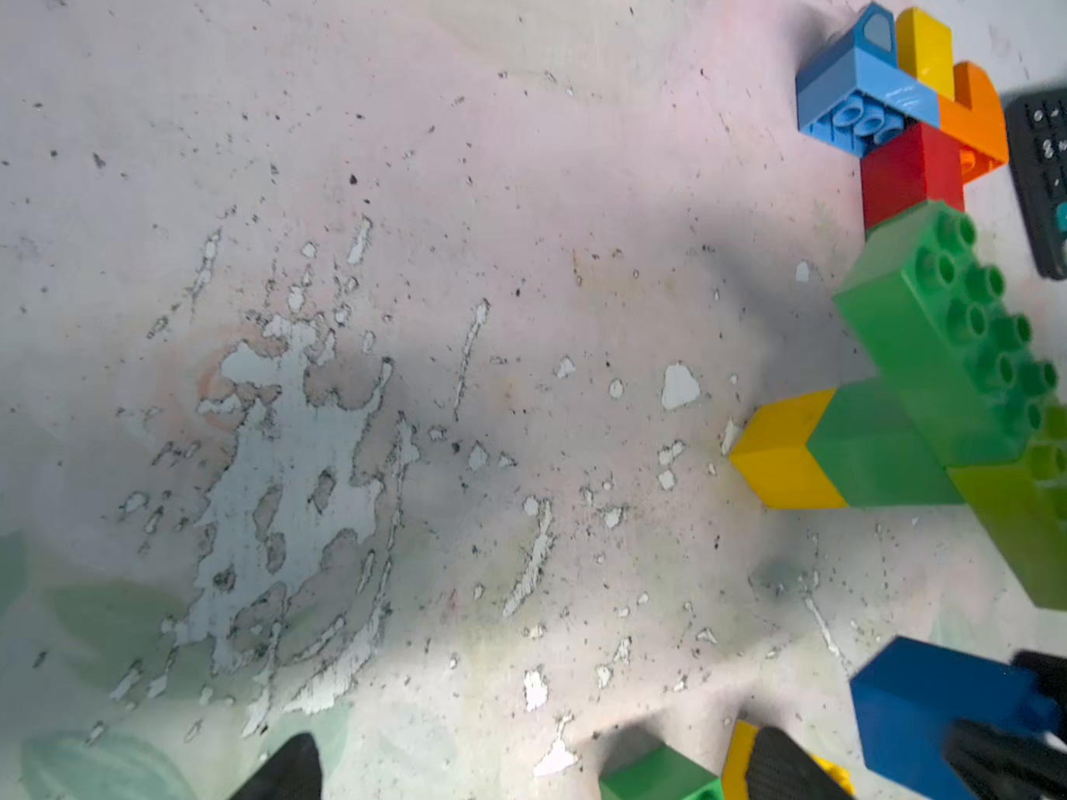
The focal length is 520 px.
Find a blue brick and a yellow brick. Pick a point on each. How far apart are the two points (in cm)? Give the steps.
Blue brick: at (921, 688), depth ≈ 16.0 cm
Yellow brick: at (772, 458), depth ≈ 20.7 cm
Difference in the image plane ≈ 6.9 cm
Depth difference = 20.7 - 16.0 = 4.7 cm
Straight-line distance = √(difference in the image plane² + depth difference²) = √(6.9² + 4.7²) = 8.3 cm
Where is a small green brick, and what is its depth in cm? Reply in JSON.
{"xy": [663, 798], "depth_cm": 17.0}
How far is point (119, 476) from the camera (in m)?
0.14
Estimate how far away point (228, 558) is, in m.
0.15
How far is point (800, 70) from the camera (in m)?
0.27
